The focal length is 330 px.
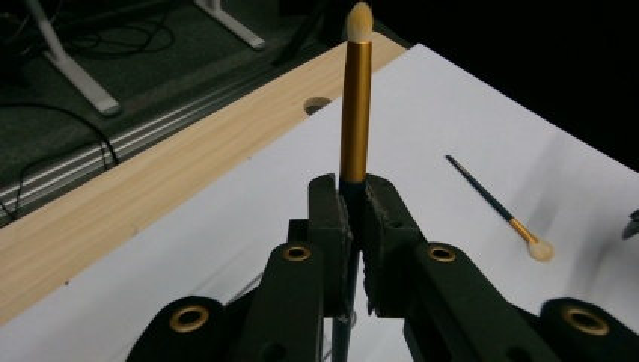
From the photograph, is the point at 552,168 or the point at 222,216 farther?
the point at 552,168

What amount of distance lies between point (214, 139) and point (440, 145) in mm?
295

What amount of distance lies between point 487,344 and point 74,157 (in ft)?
4.42

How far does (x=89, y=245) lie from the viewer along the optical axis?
30.9 cm

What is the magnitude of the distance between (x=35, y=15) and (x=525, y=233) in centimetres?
158.8

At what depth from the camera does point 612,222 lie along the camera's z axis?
1.347 ft

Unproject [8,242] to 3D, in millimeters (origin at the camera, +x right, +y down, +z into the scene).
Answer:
(-286, 56, 298)

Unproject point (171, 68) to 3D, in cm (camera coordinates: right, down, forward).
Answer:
(-63.8, -48.3, 139.8)

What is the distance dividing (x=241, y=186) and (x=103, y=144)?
1.04m

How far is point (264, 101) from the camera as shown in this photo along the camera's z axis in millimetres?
459

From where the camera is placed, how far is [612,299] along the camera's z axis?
1.143ft

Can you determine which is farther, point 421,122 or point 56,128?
point 56,128

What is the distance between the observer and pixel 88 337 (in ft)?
0.82

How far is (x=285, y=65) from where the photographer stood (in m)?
1.53

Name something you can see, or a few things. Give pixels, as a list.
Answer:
- brush [356, 106]

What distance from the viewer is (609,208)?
0.42 metres

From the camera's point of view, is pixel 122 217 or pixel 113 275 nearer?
pixel 113 275

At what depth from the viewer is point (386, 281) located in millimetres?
76
